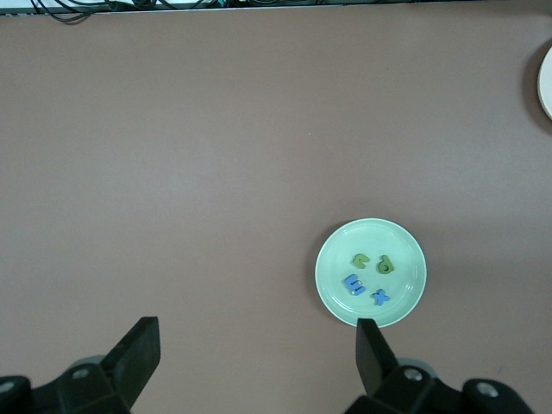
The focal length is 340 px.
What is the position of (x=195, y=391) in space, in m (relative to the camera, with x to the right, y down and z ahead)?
(-0.160, 0.346, 0.636)

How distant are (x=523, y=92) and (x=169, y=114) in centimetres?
65.6

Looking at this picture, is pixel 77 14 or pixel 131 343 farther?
pixel 77 14

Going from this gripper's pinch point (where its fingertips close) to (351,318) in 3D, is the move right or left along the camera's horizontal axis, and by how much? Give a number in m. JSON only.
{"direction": "right", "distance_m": 0.143}

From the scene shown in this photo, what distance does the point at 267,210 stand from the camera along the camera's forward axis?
24.60 inches

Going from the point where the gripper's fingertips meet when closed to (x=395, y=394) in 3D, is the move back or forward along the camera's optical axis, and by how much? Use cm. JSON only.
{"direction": "back", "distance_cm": 7.0}

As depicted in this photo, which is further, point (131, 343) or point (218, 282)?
point (218, 282)

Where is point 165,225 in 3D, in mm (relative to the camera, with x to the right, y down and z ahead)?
(-214, 28, 629)

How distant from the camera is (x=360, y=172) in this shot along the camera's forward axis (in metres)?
0.620

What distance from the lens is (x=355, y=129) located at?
61.8cm

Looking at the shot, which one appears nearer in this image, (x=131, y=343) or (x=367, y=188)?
(x=131, y=343)

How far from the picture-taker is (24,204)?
632mm

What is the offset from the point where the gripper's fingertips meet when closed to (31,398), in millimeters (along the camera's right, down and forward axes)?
(-64, -6, -65)

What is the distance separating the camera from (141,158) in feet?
2.054

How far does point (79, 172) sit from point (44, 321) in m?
0.294

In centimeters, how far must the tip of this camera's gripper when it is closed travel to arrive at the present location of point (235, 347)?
51.3

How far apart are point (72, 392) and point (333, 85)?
24.20 inches

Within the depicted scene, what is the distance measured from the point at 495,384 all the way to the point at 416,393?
24 mm

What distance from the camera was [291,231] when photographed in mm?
625

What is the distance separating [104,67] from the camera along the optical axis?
62.3 centimetres

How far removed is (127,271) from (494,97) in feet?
2.491

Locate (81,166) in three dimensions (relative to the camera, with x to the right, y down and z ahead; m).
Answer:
(-0.373, -0.085, 0.628)

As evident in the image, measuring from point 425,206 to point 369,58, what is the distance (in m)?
0.294

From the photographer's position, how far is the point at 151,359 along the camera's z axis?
0.143m

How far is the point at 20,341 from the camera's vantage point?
63.9 cm
